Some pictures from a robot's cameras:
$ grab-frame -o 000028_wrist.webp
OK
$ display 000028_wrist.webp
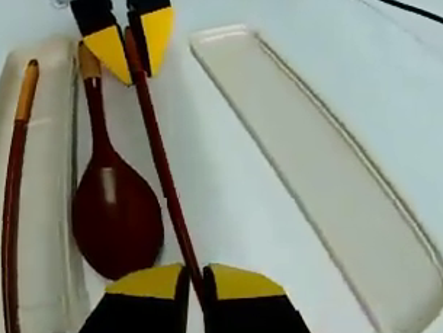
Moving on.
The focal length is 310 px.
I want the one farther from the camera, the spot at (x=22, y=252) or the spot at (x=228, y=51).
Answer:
the spot at (x=228, y=51)
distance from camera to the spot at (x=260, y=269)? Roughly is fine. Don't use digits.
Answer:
thirteen centimetres
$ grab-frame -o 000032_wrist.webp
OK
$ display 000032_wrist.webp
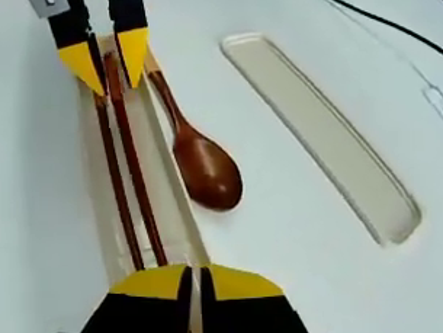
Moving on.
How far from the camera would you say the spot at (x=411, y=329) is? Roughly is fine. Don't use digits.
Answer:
sixteen centimetres
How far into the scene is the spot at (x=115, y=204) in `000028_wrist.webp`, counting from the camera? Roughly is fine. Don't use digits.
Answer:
twelve centimetres
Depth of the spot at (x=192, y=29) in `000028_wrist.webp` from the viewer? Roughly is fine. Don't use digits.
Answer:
twenty-three centimetres
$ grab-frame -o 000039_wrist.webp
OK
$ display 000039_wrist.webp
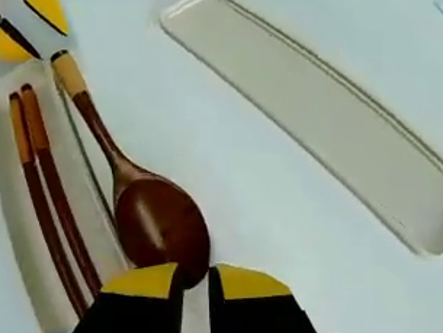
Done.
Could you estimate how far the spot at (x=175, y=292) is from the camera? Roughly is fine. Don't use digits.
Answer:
nine centimetres
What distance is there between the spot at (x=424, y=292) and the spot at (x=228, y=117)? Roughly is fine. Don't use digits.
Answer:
fifteen centimetres
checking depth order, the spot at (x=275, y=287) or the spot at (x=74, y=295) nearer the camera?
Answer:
the spot at (x=275, y=287)
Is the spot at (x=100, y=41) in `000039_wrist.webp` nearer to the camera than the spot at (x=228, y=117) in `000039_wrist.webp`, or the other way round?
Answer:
the spot at (x=228, y=117) in `000039_wrist.webp`
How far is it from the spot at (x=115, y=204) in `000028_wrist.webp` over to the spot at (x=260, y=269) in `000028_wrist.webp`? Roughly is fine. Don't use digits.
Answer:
seven centimetres
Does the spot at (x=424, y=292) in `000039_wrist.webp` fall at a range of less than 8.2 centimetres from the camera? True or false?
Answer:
false
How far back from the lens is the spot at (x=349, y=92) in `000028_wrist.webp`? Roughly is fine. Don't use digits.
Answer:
twenty centimetres
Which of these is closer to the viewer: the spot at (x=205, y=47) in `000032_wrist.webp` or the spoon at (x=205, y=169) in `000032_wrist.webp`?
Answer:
the spoon at (x=205, y=169) in `000032_wrist.webp`
